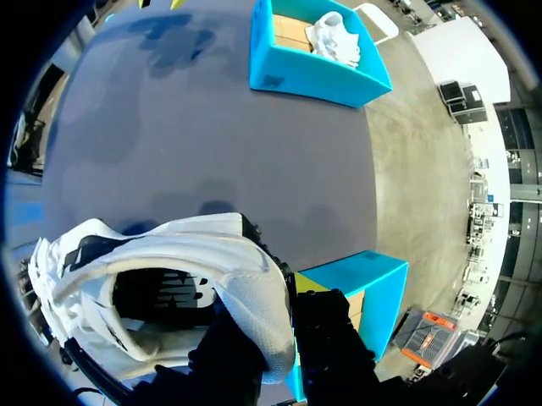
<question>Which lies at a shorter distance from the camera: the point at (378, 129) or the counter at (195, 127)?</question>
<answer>That's the counter at (195, 127).</answer>
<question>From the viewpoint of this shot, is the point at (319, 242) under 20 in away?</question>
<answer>Yes</answer>
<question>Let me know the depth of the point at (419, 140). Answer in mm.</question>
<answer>The point at (419, 140) sits about 1875 mm away.</answer>
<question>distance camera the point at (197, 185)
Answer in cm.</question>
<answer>29.8 cm from the camera.</answer>
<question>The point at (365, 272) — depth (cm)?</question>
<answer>Somewhere near 32.0 cm.</answer>
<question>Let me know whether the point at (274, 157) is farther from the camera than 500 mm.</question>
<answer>No</answer>
